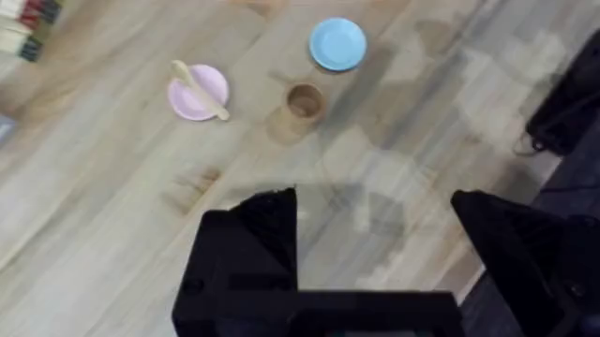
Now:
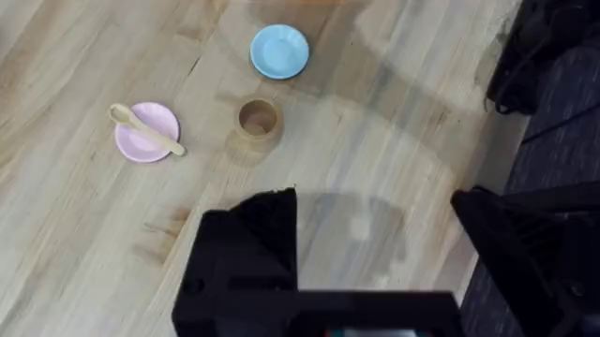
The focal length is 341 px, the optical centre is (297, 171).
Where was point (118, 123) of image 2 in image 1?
[175, 78]
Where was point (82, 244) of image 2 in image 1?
[118, 180]
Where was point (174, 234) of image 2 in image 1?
[201, 191]
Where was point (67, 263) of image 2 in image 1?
[102, 194]
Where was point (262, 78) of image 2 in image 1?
[316, 65]
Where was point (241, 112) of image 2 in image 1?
[289, 93]
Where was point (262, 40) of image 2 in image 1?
[323, 30]
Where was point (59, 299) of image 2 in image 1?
[88, 224]
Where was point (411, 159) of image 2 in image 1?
[438, 173]
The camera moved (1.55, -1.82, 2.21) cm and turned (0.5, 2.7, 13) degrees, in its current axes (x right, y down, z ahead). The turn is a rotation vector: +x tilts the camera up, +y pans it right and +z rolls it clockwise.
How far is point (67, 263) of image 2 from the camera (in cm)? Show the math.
In image 1: (102, 194)
Lens distortion: small
With the camera's turn undone = (102, 194) rotated by (-0.5, -2.7, -13) degrees = (91, 244)
Disparity in x = 91 − 67 = 24 px
Pixels from centre = 91 − 297 = -206 px
Depth = (focal length × move right − pixels from centre × move ahead) / disparity = (341 × 1.55 − (-206) × 2.21) / 24 = (528.55 − (-455.26)) / 24 = 983.81 / 24 = 41.0 cm
